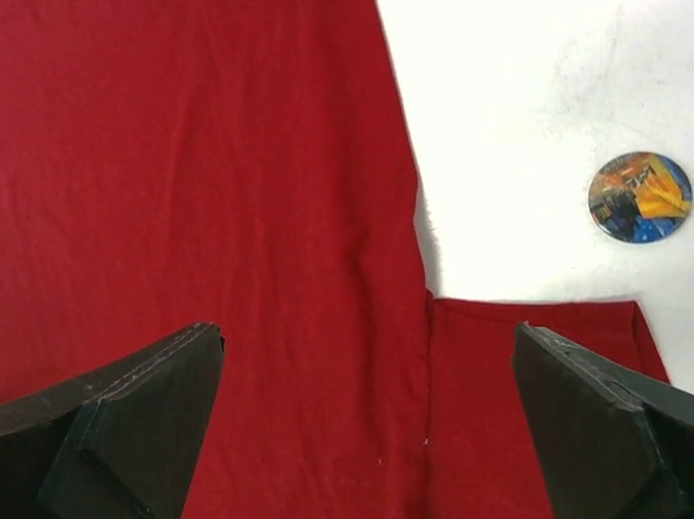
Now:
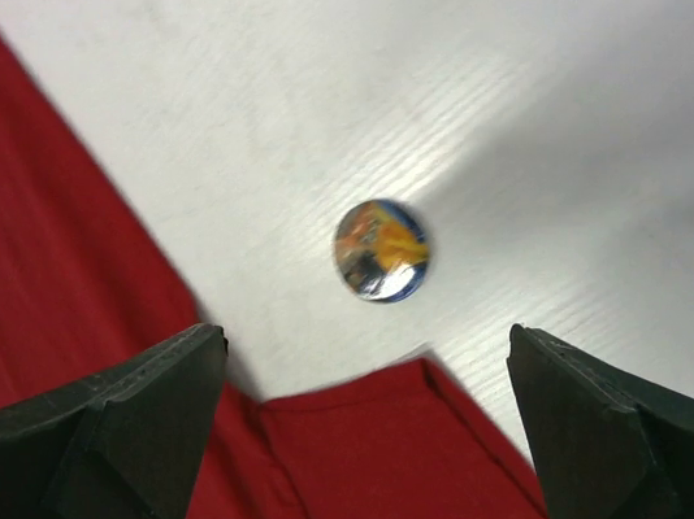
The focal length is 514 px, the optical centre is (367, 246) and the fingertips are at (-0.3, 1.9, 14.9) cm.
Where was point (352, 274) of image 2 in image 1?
[603, 207]
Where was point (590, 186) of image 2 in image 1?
out of view
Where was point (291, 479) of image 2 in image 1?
[431, 377]
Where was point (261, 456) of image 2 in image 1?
[420, 344]
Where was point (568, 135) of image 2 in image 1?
out of view
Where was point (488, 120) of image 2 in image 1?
out of view
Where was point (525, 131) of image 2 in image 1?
out of view
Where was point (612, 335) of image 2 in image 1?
out of view
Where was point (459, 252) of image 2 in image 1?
out of view
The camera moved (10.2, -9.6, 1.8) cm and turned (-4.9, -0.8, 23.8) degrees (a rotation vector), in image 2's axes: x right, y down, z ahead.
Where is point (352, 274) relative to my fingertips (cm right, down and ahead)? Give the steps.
Same point in image 1: (603, 207)
Lens distortion: small
With the camera's turn undone = (603, 207) rotated by (4.9, 0.8, -23.8) degrees = (570, 67)
Shift in x = 570 - 352 = 218 px
Pixels from centre = 570 - 367 = 203 px
Depth = (focal length * move right - pixels from centre * move ahead) / shift = (514 * 10.2 - 203 * 1.8) / 218 = (5242.8 - 365.4) / 218 = 4877.4 / 218 = 22.4 cm
Right of the camera = (x - centre x) * depth / focal length = (352 - 367) * 22.4 / 514 = -0.7 cm
Down from the camera = (y - centre y) * depth / focal length = (274 - 246) * 22.4 / 514 = 1.2 cm
From the fingertips = (right, down, depth) - fingertips = (-0.7, 1.2, 22.4) - (-0.3, 1.9, 14.9) = (-0.4, -0.7, 7.5) cm
Would the fingertips close on that exact spot? no
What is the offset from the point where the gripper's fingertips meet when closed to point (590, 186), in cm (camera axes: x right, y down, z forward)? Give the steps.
Same point in image 1: out of view, so can't triangulate
Depth by eye ~ 18.2 cm
Right of the camera = (x - centre x) * depth / focal length = (590 - 367) * 18.2 / 514 = 7.9 cm
Down from the camera = (y - centre y) * depth / focal length = (186 - 246) * 18.2 / 514 = -2.1 cm
From the fingertips = (right, down, depth) - fingertips = (7.9, -2.1, 18.2) - (-0.3, 1.9, 14.9) = (8.2, -4.0, 3.3) cm
Would the fingertips close on that exact spot? no
